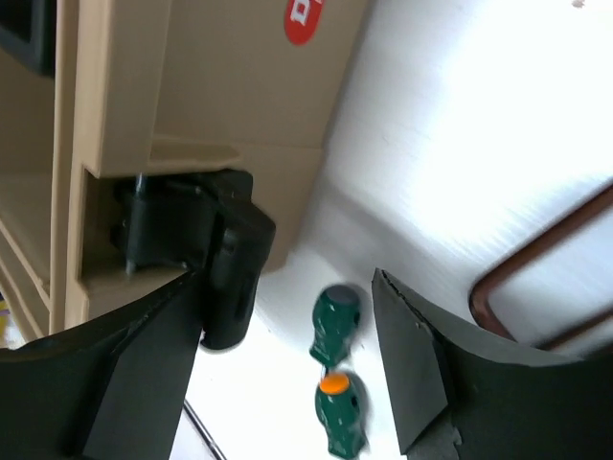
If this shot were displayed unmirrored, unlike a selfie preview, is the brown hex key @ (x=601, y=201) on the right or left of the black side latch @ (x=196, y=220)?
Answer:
Right
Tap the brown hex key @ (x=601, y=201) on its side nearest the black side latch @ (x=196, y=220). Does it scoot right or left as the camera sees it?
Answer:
Right
